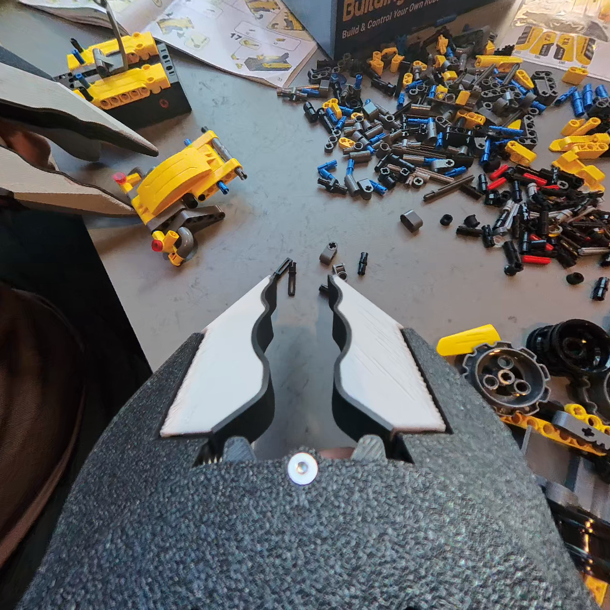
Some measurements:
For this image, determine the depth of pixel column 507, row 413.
roughly 136 mm

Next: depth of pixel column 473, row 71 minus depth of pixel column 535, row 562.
roughly 185 mm

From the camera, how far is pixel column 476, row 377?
roughly 139 mm

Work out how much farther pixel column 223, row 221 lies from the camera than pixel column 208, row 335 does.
roughly 106 mm

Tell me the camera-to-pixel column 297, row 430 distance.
roughly 149 mm

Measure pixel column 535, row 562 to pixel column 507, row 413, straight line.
roughly 116 mm

